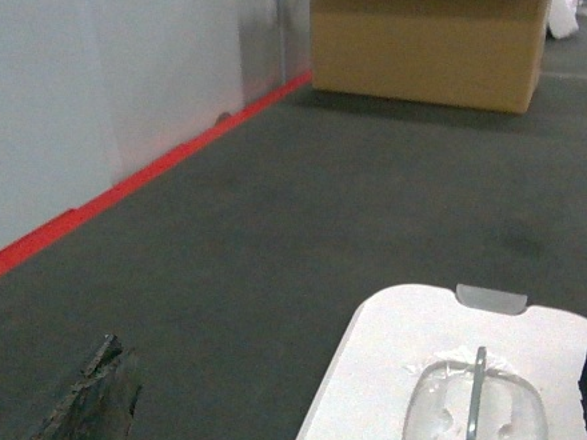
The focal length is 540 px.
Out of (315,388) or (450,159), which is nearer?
(315,388)

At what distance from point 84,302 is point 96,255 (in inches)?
3.67

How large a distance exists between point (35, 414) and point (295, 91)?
1210 millimetres

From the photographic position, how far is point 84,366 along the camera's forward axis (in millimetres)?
86

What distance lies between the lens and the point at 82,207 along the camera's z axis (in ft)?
2.53

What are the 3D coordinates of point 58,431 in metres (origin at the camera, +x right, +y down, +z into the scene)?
(-0.032, 0.029, 0.074)

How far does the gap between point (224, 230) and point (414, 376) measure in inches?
13.18

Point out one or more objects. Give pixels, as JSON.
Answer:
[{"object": "grey wall panel", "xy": [44, 63]}]

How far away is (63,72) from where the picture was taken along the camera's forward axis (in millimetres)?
724

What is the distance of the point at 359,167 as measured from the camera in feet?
2.75

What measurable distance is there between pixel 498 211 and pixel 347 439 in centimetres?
42.7

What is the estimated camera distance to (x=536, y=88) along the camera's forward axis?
1198 mm

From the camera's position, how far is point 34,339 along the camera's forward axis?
511 millimetres

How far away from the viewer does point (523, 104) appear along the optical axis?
1.03m

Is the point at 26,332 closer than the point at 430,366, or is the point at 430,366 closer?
the point at 430,366

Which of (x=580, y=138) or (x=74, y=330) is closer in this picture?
(x=74, y=330)

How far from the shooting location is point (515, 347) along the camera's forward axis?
0.44 metres

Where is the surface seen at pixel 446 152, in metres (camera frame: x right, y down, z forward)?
(0.252, -0.111, 0.882)
